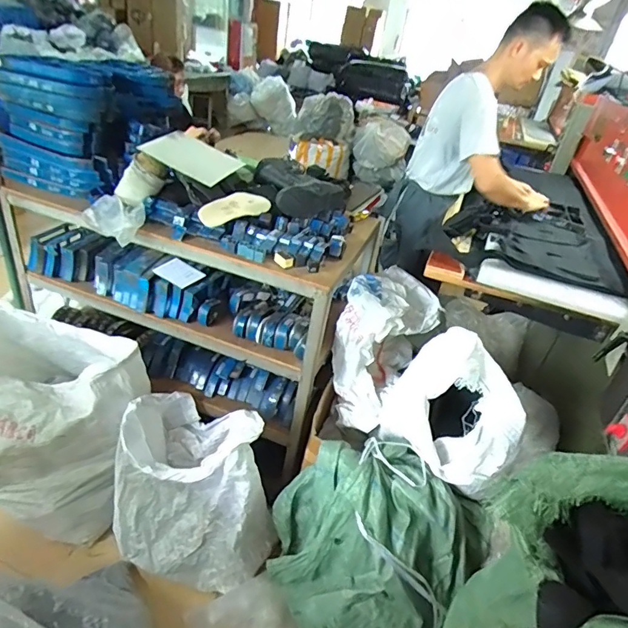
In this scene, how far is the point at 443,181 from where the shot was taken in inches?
64.76

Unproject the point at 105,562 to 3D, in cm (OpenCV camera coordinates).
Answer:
(-66.6, 79.4, 144.6)

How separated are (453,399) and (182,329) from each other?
81.4 centimetres

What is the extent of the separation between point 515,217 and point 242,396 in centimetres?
119.4

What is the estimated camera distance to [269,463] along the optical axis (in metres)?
1.58

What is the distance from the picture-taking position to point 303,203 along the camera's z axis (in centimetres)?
136.9

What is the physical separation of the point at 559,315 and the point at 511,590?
889mm

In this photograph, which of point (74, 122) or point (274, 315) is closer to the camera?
point (74, 122)

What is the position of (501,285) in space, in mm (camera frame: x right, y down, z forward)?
(551, -83, 1334)

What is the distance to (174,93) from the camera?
1.43 metres

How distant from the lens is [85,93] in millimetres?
1095

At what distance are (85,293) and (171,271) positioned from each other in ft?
0.99

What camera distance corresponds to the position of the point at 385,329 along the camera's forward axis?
53.68 inches

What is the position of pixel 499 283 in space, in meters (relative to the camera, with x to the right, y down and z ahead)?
(0.552, -0.091, 1.344)

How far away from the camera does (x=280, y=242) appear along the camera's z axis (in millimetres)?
1251

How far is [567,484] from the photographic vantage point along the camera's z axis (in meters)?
0.57

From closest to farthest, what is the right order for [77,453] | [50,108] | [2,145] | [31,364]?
[50,108]
[2,145]
[77,453]
[31,364]

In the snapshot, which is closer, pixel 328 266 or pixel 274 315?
pixel 328 266

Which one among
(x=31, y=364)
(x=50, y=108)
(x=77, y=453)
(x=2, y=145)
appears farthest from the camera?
(x=31, y=364)

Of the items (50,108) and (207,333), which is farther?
(207,333)

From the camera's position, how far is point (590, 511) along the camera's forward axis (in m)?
0.59

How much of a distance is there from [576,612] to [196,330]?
3.674 feet

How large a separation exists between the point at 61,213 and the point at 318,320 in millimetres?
796
